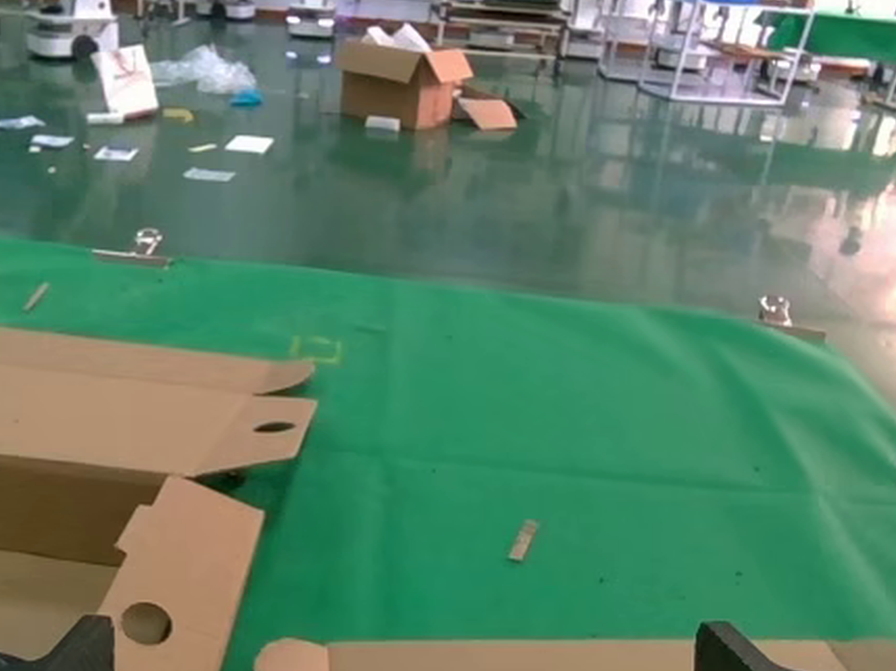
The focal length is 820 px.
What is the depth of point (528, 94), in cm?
476.2
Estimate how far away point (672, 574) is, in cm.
43.0
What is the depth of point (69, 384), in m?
0.525
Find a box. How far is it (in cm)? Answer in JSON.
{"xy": [405, 86], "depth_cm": 392.7}
